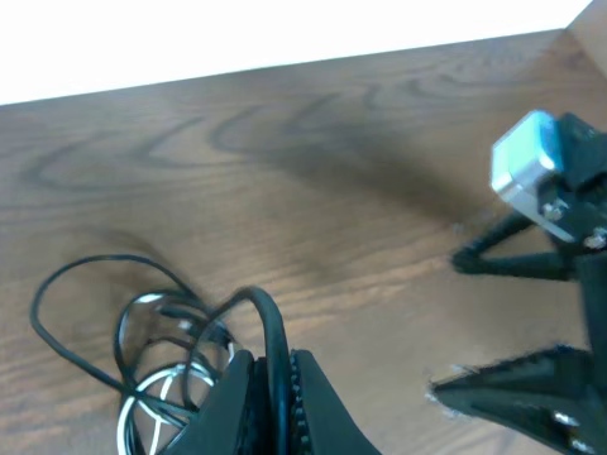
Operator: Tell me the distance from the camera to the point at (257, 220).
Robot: 469mm.
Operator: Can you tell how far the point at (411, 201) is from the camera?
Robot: 551mm.
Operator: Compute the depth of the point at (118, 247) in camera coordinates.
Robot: 407mm.
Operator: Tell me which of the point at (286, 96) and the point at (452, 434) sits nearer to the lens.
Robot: The point at (452, 434).
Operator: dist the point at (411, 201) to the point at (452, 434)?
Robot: 275mm.
